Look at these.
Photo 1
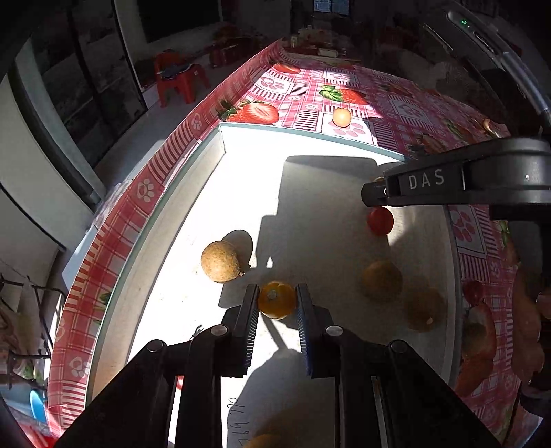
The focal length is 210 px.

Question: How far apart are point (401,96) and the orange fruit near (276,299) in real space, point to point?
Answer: 45.1 centimeters.

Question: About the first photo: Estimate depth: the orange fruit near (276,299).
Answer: 10.5 centimeters.

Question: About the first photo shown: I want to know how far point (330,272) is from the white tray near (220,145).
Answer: 15.3 centimeters.

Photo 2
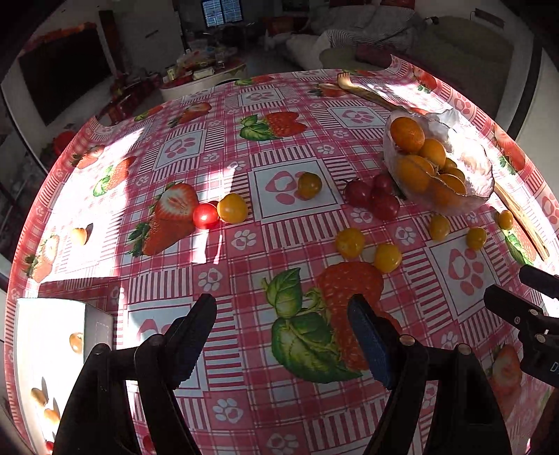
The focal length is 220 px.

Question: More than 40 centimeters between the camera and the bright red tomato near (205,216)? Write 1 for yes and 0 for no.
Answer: 0

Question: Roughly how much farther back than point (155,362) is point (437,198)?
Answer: 7.9 centimeters.

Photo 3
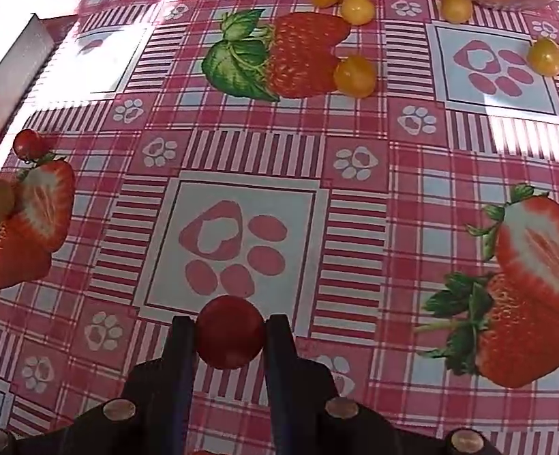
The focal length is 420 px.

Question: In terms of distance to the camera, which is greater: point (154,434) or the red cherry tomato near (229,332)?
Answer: The red cherry tomato near (229,332).

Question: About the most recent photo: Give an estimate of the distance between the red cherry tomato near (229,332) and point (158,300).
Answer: 7.1 centimeters.

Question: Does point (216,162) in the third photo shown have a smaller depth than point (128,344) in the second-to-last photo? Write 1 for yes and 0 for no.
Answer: 0

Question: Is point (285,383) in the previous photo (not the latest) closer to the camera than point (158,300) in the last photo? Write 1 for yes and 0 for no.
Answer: 1

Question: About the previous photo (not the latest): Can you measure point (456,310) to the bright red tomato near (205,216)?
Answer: 21.0 centimeters.

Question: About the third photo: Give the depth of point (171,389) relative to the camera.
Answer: 7.8 centimeters.

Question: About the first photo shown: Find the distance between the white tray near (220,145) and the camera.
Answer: 18.9 centimeters.

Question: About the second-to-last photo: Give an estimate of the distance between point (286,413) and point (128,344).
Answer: 12.9 centimeters.

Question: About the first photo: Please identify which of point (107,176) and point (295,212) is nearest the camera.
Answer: Point (295,212).

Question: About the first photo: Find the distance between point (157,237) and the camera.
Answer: 13.3 centimeters.

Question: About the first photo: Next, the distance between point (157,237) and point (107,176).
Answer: 145.9 centimeters.

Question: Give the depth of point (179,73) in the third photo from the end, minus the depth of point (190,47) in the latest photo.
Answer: 102.4 centimeters.

